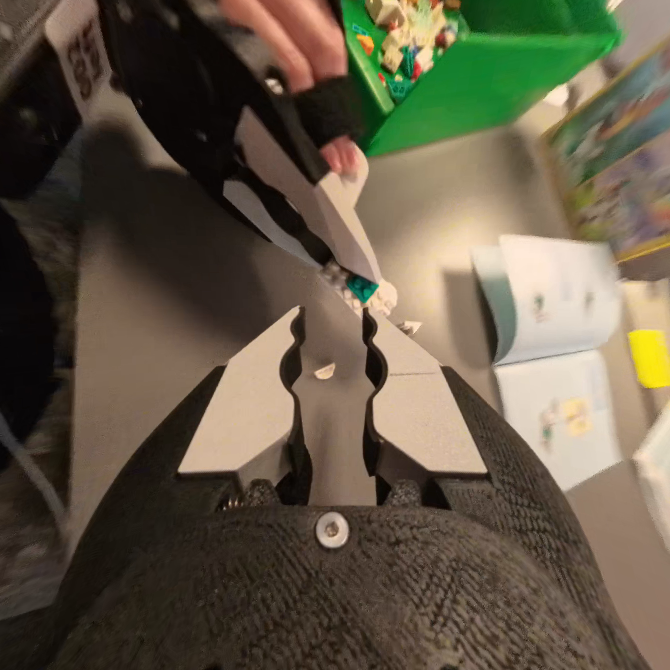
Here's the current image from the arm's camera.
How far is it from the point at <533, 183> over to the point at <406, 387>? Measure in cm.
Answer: 40.9
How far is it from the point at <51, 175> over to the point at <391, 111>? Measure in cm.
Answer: 30.1
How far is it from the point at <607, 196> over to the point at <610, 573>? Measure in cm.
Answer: 40.4
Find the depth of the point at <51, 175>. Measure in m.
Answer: 0.254
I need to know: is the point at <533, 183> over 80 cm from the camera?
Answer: no
